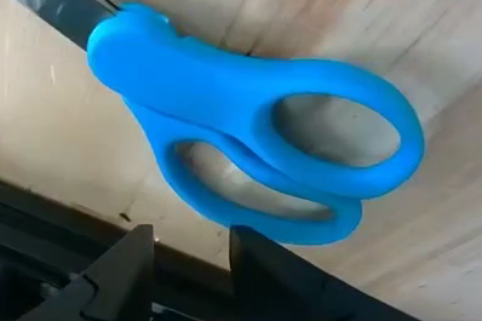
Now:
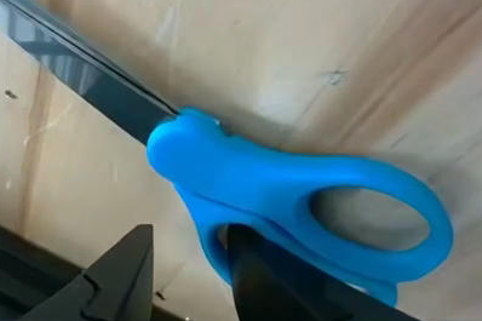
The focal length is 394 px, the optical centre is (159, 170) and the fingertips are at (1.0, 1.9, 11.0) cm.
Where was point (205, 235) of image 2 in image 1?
[162, 154]
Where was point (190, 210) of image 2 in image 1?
[143, 126]
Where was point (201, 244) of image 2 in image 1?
[158, 164]
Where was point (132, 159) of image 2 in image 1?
[70, 59]
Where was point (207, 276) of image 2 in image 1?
[169, 195]
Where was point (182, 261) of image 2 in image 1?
[140, 178]
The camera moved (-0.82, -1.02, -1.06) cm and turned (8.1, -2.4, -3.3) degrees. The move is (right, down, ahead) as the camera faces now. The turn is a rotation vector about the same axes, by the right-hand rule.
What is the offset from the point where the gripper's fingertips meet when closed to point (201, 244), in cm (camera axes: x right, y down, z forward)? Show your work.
Same point in image 1: (158, 164)
Lens distortion: small
With the camera's turn undone = (158, 164) rotated by (-8.1, 2.4, 3.3) degrees = (173, 220)
Disparity in x = 173 - 201 = -28 px
Pixels from centre = 173 - 159 = 14 px
Depth = (focal length × move right - pixels from centre × move ahead) / disparity = (394 × (-0.82) - 14 × (-1.06)) / (-28) = (-323.08 - (-14.84)) / (-28) = -308.24 / (-28) = 11.0 cm
Right of the camera = (x - centre x) × depth / focal length = (201 - 159) × 11.0 / 394 = 1.2 cm
Down from the camera = (y - centre y) × depth / focal length = (244 - 170) × 11.0 / 394 = 2.1 cm
Offset = (right, down, depth) - fingertips = (1.2, 2.1, 11.0) - (1.0, 1.9, 11.0) = (0.2, 0.2, 0.0) cm
Between the fingers? yes
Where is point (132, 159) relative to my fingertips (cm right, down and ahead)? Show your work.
Same point in image 1: (70, 59)
Lens distortion: small
With the camera's turn undone = (70, 59) rotated by (-8.1, 2.4, 3.3) degrees = (94, 114)
Disparity in y = 114 - 159 = -45 px
Pixels from centre = 114 - 170 = -56 px
Depth = (focal length × move down - pixels from centre × move ahead) / disparity = (394 × (-1.02) - (-56) × (-1.06)) / (-45) = (-401.88 - 59.36) / (-45) = -461.24 / (-45) = 10.2 cm
Right of the camera = (x - centre x) × depth / focal length = (132 - 159) × 10.2 / 394 = -0.7 cm
Down from the camera = (y - centre y) × depth / focal length = (159 - 170) × 10.2 / 394 = -0.3 cm
Offset = (right, down, depth) - fingertips = (-0.7, -0.3, 10.2) - (1.0, 1.9, 11.0) = (-1.7, -2.2, -0.8) cm
Between the fingers? no
